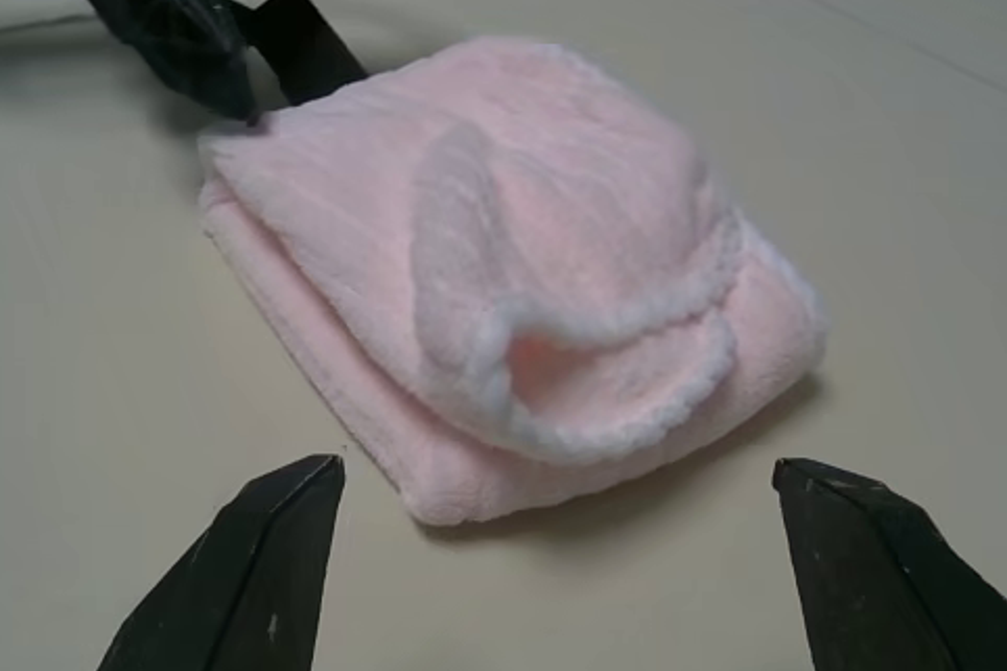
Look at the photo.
Q1. Do you know how wide the pink towel at <506, 266> is?
Options: 6.4 cm | 3.2 cm | 12.8 cm
A1. 12.8 cm

